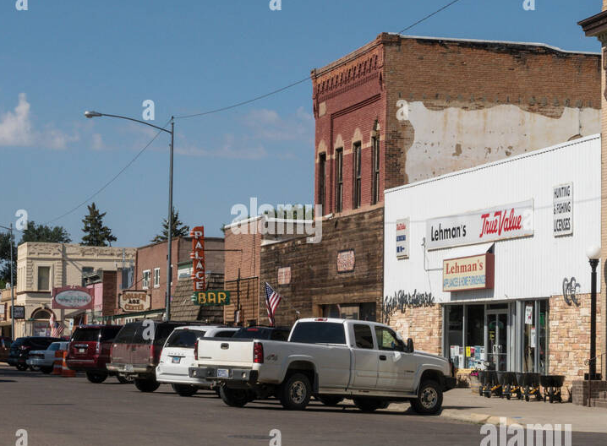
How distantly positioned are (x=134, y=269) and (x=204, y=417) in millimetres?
57360

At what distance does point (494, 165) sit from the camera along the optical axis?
3580 cm

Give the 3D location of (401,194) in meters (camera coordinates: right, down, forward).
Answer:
(3.36, -0.97, 41.39)

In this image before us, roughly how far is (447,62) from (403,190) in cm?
539

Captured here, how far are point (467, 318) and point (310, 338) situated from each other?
13.1m

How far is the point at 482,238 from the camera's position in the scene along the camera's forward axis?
36.4 metres

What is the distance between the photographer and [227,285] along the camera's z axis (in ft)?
194

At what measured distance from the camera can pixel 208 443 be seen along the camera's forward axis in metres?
17.0

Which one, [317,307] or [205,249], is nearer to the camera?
[317,307]

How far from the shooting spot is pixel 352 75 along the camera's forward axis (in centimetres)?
4562

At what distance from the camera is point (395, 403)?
28780 millimetres

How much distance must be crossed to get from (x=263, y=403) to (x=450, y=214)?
464 inches

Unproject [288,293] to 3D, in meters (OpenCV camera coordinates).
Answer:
(-0.62, 2.97, 50.15)

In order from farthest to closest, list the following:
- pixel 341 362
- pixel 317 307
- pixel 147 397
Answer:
1. pixel 317 307
2. pixel 147 397
3. pixel 341 362

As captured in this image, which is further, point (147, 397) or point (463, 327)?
point (463, 327)

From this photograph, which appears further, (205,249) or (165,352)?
(205,249)

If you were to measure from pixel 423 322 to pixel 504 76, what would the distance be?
1013 cm

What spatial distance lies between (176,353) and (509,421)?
9.94m

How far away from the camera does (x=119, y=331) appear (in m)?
37.9

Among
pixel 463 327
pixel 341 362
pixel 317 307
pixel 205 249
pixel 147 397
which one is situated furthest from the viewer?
pixel 205 249

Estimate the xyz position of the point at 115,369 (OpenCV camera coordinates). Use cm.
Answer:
(-560, 437, 3539)

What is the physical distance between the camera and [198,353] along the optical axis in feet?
85.7

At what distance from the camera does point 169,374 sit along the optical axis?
101 feet
